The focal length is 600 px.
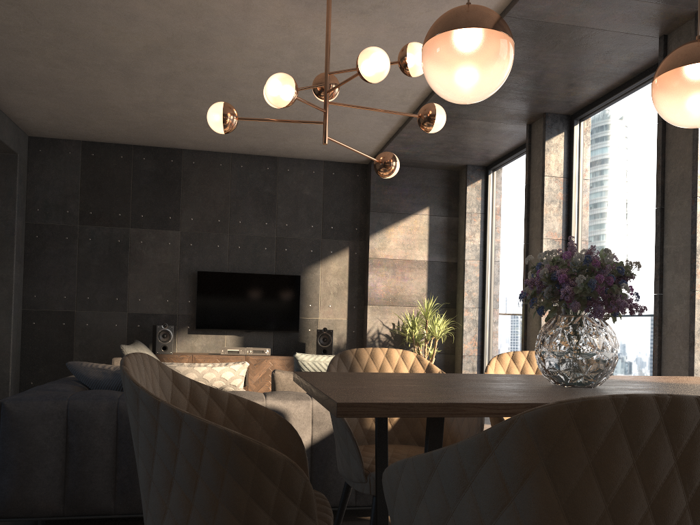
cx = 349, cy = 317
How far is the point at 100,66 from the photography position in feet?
16.7

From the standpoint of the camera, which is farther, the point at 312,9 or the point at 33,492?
the point at 312,9

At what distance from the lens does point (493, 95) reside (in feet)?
17.6

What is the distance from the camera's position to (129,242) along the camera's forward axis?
287 inches

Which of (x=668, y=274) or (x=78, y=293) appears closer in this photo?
(x=668, y=274)

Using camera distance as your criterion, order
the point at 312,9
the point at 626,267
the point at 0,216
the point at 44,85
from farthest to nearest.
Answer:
the point at 0,216 → the point at 44,85 → the point at 312,9 → the point at 626,267

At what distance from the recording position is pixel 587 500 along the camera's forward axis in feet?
2.61

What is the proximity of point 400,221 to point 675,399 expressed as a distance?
23.3 feet

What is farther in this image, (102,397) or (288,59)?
(288,59)

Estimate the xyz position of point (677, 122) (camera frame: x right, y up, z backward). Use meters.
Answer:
(0.94, 0.56, -1.73)

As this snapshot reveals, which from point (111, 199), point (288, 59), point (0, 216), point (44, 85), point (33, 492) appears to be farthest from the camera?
point (111, 199)

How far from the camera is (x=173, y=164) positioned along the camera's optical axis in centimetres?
740

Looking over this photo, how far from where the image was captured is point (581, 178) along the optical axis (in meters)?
5.65

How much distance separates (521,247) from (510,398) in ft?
18.9

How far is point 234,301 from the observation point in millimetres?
7451

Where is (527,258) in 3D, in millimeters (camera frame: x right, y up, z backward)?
(491, 163, -1670)

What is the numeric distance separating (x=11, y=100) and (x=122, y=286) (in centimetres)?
229

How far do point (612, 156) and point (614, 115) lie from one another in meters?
0.35

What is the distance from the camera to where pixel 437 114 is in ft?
12.8

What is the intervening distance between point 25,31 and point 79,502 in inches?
147

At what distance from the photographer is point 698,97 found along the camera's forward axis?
64.5 inches

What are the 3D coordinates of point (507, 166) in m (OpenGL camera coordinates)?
(1.87, 1.80, -7.17)

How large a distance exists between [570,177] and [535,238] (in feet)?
2.12
